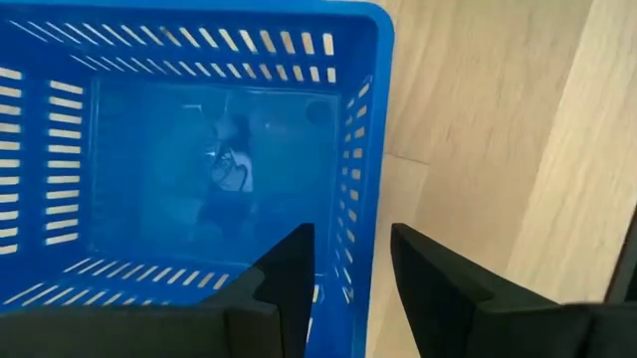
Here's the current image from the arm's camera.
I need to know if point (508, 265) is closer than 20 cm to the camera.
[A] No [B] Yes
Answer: [B]
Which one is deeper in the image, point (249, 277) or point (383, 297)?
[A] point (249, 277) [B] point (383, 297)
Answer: [B]
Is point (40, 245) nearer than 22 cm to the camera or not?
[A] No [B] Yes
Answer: [B]
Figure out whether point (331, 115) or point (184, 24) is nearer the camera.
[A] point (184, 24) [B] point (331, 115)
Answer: [A]
